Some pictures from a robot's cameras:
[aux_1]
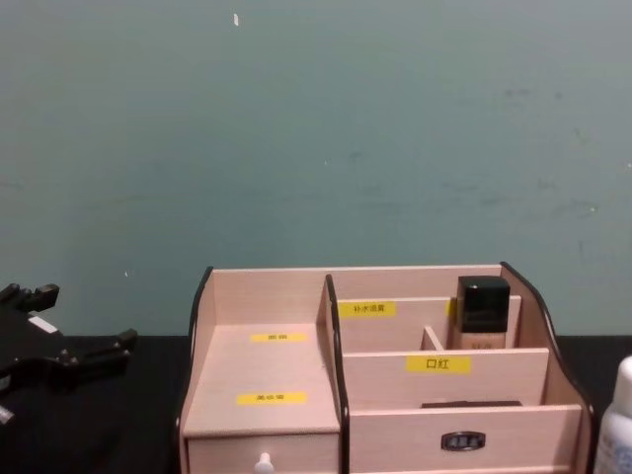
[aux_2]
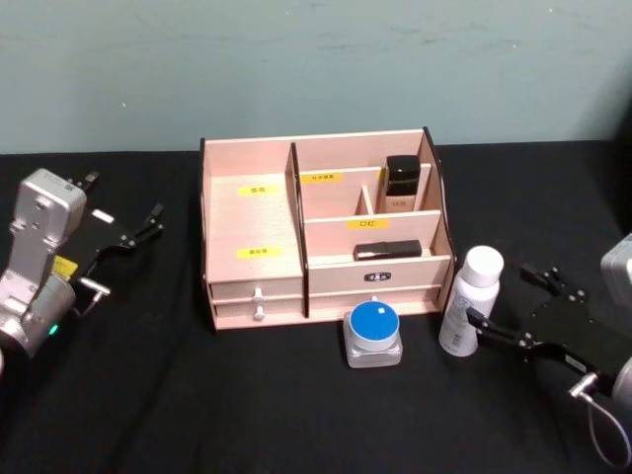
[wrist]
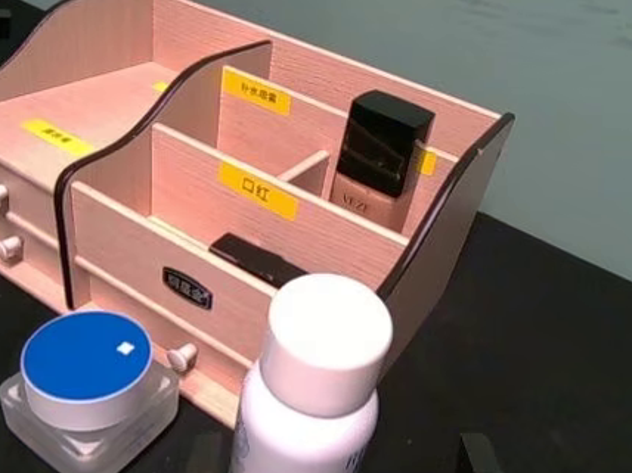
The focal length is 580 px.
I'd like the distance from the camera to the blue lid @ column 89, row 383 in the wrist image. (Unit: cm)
23.3 cm
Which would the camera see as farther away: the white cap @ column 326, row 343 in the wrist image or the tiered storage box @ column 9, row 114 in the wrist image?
The tiered storage box
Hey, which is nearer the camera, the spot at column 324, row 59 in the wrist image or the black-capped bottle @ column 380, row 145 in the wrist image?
The black-capped bottle @ column 380, row 145 in the wrist image
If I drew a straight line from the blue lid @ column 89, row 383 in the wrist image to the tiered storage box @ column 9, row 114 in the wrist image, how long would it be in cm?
19.8 cm
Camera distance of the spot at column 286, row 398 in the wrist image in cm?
15.8 cm
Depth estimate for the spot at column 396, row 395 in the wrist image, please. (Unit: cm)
32.5 cm
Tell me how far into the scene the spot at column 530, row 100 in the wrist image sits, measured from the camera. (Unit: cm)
47.8 cm
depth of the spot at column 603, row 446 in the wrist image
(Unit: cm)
32.1 cm
